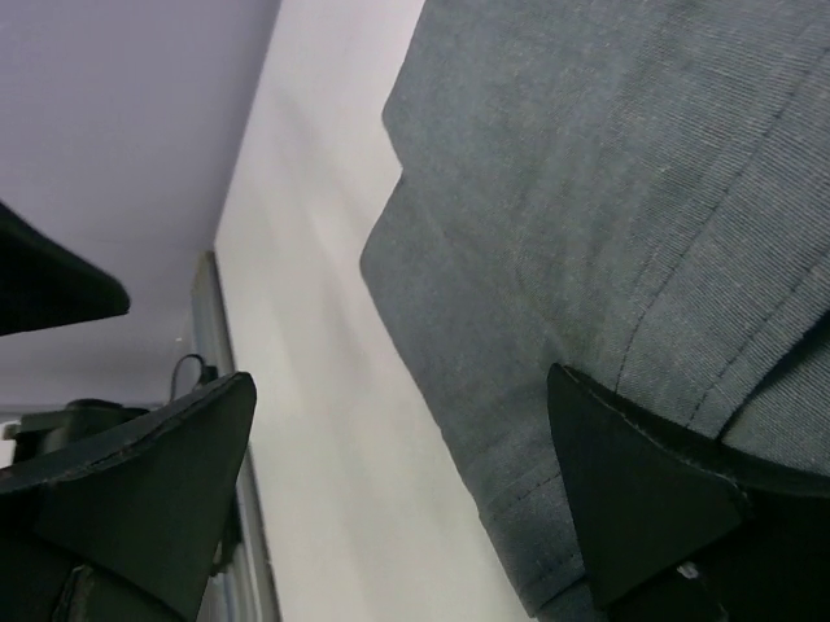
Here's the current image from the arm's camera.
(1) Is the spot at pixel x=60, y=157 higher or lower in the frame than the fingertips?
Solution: The spot at pixel x=60, y=157 is higher in the frame.
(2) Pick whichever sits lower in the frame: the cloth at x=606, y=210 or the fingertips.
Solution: The fingertips are lower in the frame.
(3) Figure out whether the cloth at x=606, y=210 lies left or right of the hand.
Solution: Right!
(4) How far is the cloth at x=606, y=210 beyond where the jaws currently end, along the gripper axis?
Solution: I'd say 1.6 cm.
